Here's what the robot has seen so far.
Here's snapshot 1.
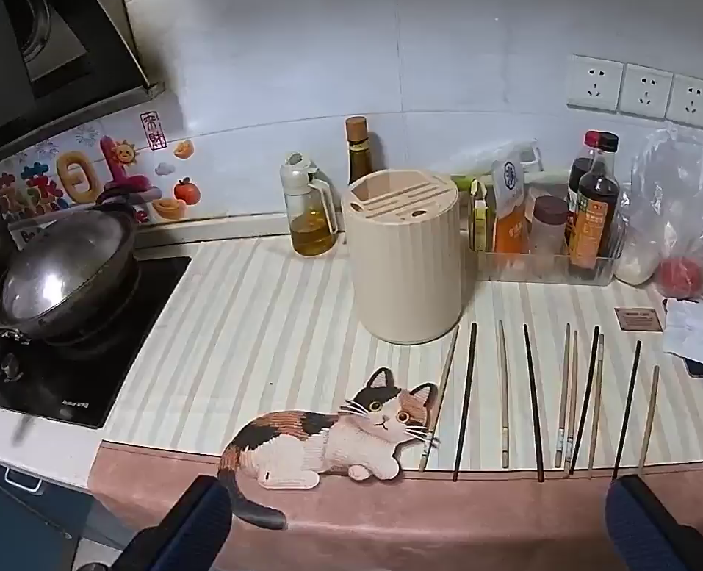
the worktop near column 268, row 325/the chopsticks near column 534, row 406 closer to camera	chopsticks
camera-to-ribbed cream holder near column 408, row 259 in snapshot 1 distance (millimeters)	535
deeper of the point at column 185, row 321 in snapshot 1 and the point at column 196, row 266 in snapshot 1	point at column 196, row 266 in snapshot 1
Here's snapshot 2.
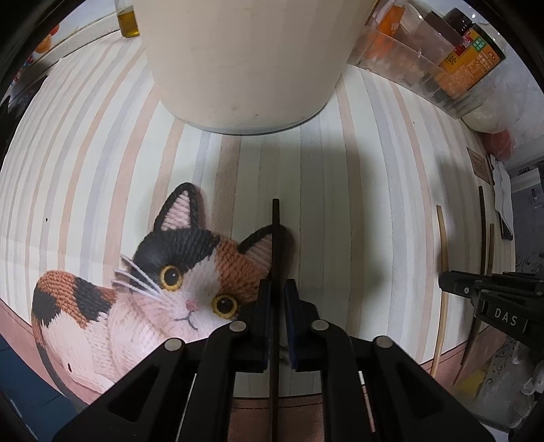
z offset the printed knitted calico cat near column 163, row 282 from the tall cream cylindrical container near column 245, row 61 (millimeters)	48
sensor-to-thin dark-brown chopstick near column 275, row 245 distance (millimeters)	136
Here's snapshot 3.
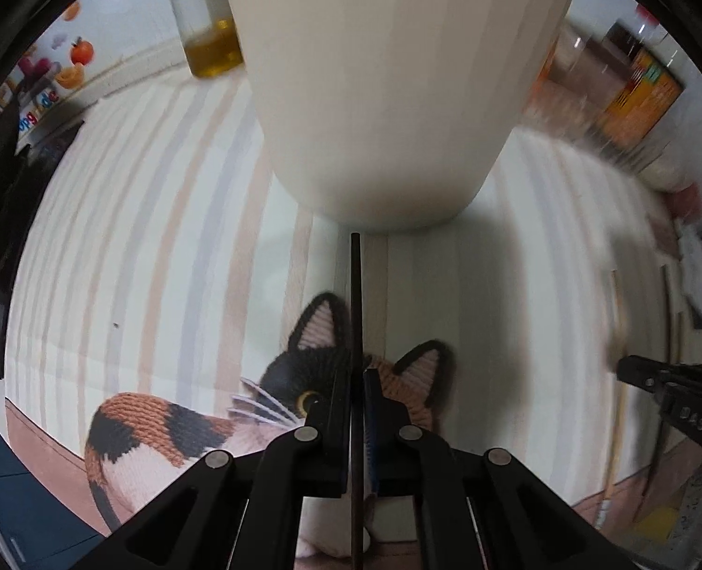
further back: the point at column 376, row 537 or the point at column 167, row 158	point at column 167, row 158
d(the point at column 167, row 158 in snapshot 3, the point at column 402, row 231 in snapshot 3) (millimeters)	218
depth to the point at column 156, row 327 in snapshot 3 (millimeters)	161
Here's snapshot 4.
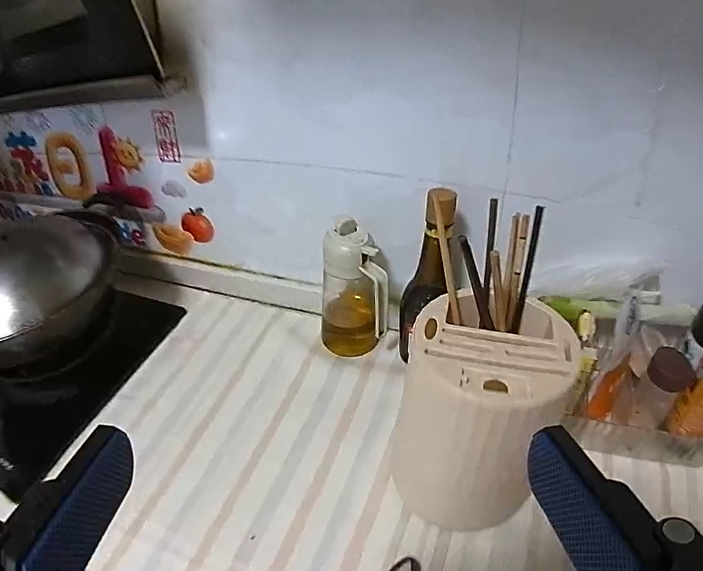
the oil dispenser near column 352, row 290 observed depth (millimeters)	595
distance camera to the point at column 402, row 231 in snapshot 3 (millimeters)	176
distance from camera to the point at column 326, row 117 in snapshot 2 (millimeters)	155
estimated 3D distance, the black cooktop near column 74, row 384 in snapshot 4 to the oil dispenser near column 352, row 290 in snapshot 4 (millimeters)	413
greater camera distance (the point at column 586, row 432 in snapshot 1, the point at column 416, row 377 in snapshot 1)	point at column 416, row 377 in snapshot 1
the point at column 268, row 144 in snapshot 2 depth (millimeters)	144
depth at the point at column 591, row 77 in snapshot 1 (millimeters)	587
